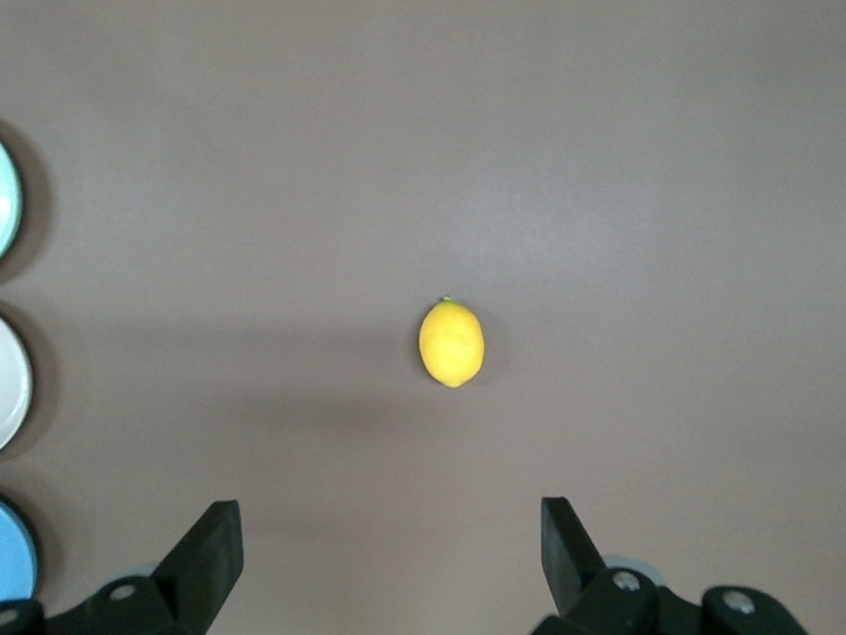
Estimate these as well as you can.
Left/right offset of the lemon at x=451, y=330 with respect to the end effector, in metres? right by 0.039
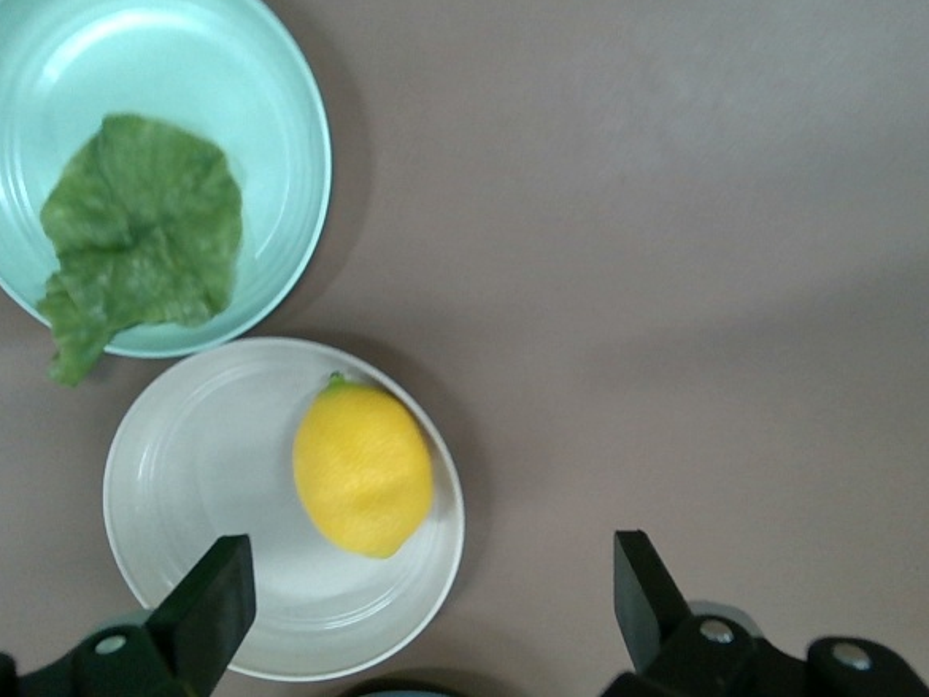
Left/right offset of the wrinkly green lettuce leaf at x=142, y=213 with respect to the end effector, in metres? left by 0.160
